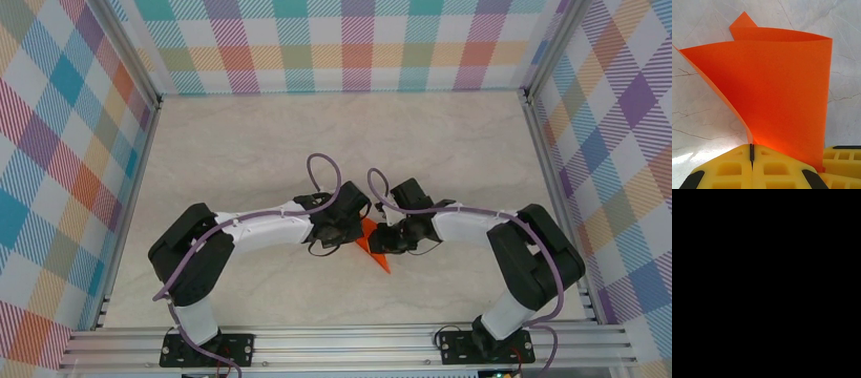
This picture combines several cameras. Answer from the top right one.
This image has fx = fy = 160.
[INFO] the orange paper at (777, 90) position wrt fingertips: 2 cm right, 3 cm up, 3 cm forward
